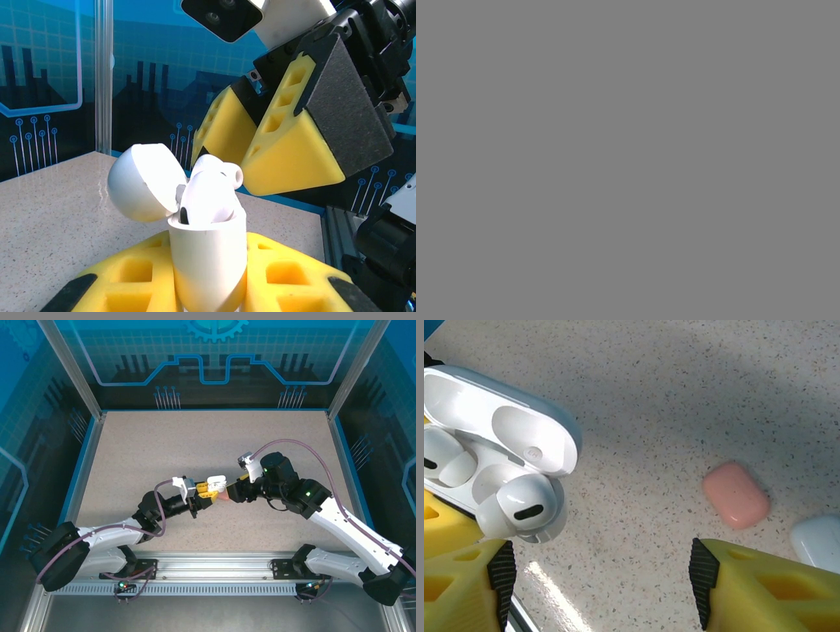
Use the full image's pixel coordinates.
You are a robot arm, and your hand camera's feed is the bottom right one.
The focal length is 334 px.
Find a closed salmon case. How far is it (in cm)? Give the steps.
Position in the image: (736, 495)
Opposite edges: (716, 466), (756, 523)
Size in the image = sqrt((756 - 716)**2 + (523 - 466)**2) = 70 px
Actual size ~ 6.0 cm
Distance = focal length * actual size / size in the image = 334 * 6.0 / 70 = 28.6 cm
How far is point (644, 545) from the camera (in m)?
0.33
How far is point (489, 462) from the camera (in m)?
0.11
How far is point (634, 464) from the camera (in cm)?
36.8
